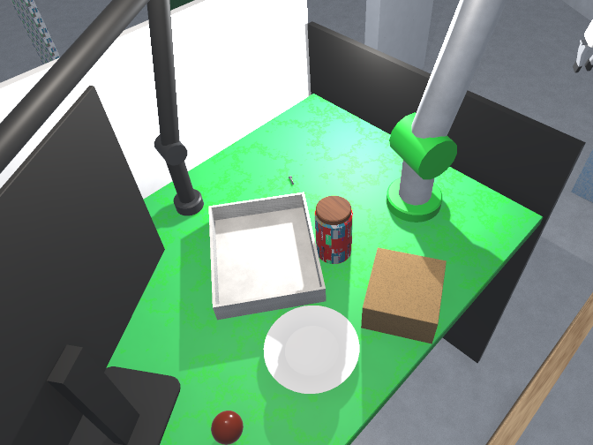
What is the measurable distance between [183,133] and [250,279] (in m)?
0.472

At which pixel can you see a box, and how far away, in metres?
[404,295], 0.977 metres

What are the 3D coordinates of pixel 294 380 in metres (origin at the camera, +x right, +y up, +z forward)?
(-0.004, -0.305, 0.951)

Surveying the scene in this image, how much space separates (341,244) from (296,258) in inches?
5.04

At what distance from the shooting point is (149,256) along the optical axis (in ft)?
3.118

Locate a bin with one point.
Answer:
[263,256]

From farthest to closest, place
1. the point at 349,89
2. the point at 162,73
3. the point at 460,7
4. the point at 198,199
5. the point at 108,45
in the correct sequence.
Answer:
the point at 349,89 → the point at 198,199 → the point at 162,73 → the point at 460,7 → the point at 108,45

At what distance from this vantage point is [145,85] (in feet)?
3.881

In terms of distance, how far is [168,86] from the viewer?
1.024 meters

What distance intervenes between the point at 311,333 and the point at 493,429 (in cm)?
101.2

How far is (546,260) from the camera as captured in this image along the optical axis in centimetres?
208.2

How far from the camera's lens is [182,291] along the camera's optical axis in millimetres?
1119

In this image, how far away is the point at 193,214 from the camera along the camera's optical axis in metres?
1.267

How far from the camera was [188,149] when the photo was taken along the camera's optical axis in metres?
1.384

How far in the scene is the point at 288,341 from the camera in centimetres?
101.4

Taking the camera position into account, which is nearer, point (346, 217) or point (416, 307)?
point (416, 307)

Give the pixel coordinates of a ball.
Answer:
[227, 427]

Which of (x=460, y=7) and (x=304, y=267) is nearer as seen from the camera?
(x=460, y=7)

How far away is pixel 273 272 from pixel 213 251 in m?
0.146

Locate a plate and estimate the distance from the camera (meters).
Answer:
(311, 349), 0.999 meters

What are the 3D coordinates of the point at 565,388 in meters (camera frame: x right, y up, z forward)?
(0.969, -0.597, 1.713)
